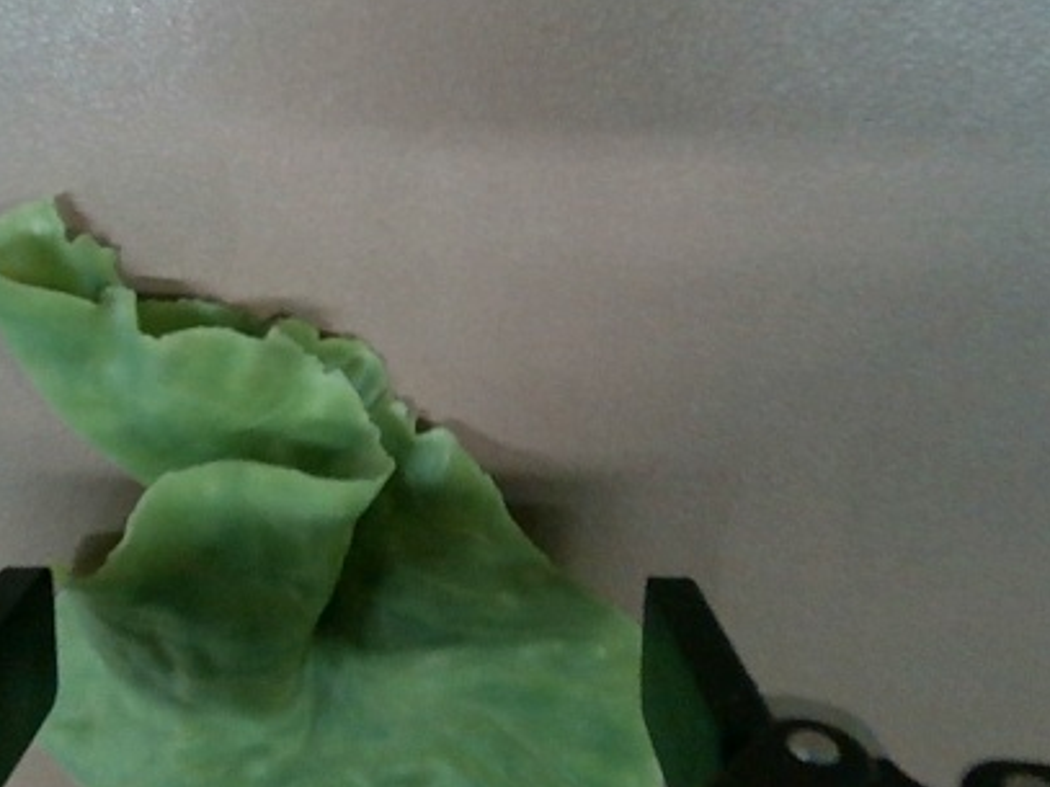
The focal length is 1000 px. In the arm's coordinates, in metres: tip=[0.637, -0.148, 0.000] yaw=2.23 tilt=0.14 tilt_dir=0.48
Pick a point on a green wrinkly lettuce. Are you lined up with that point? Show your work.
Green wrinkly lettuce: at (328, 623)
Where the gripper would land: (350, 623)
Offset right in the image ≈ -0.002 m
Offset up in the image ≈ 0.004 m
Image right, in the arm's axes = (cos(yaw), sin(yaw)) = (cos(2.23), sin(2.23)) = (-0.612, 0.790)
Image up, in the arm's axes = (-sin(yaw), cos(yaw)) = (-0.790, -0.612)
Move = offset right × image right + offset up × image up = -0.002 × (-0.612, 0.790) + 0.004 × (-0.790, -0.612) = (-0.002, -0.004) m
Target = tip + move = (0.637, -0.148) + (-0.002, -0.004) = (0.635, -0.152) m
Length of the move = √((-0.002)² + (-0.004)²) = 0.004 m
Lined up (within 0.02 m)? 0.004 < 0.02, so yes
